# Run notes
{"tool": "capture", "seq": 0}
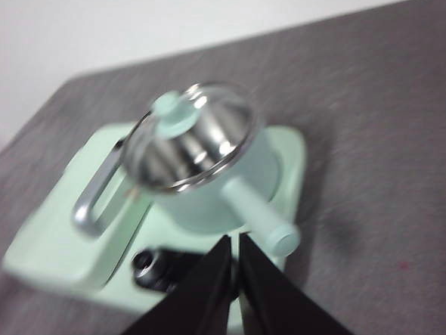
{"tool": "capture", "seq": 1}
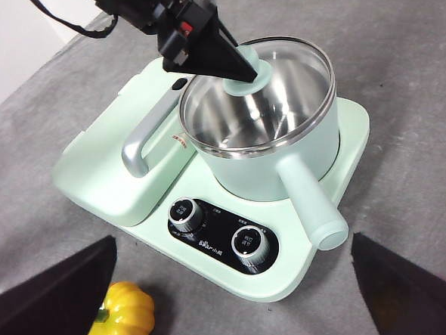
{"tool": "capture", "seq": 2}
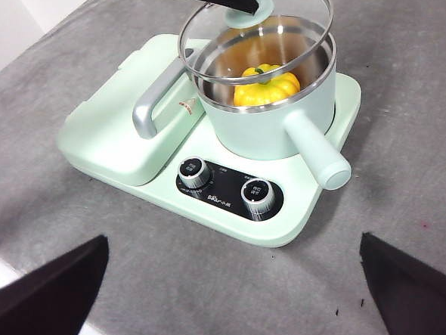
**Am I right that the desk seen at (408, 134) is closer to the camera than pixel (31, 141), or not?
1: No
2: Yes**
2

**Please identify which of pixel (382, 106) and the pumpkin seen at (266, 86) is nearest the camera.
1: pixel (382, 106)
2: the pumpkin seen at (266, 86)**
2

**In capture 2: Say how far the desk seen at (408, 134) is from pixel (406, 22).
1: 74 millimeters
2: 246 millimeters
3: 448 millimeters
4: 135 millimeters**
2

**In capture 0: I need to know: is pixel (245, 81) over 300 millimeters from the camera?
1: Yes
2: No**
1

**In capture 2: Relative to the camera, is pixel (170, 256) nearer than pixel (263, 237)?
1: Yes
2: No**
2

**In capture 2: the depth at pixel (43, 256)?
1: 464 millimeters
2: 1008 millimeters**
1

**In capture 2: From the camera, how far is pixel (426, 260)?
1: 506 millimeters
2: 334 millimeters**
2

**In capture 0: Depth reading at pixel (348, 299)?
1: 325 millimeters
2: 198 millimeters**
1

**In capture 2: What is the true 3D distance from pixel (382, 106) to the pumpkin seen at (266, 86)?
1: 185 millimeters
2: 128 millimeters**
1

